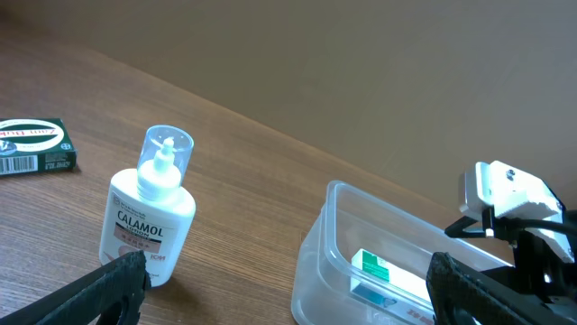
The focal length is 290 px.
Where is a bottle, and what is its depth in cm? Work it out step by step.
Position in the image: (150, 229)
Endpoints: (110, 186), (193, 218)
Size in pixels = √((193 − 110)² + (218 − 186)²) = 89 px
True size ≈ 5.9 cm
Depth = focal length × true size / size in pixels = 290 × 5.9 / 89 = 19.2 cm
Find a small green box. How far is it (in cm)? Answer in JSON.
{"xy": [33, 148], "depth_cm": 27.4}
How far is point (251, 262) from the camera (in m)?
0.31
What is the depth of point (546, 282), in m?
0.21
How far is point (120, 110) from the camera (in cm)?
43.2
